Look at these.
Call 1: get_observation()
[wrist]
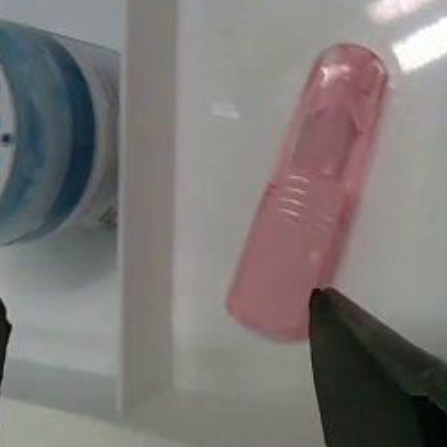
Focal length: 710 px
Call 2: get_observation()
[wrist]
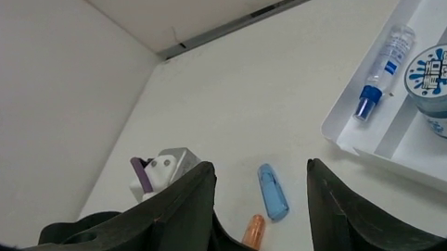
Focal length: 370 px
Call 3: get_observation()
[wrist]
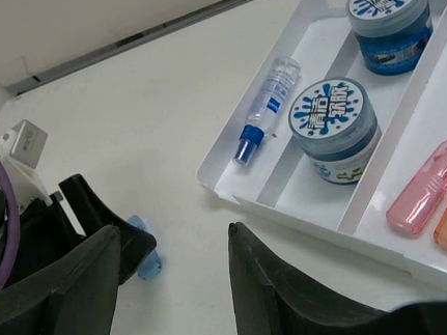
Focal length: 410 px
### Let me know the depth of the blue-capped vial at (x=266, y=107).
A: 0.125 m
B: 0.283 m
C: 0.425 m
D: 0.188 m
C

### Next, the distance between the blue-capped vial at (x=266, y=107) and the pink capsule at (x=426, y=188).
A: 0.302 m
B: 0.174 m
B

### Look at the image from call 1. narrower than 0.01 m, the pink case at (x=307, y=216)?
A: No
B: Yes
A

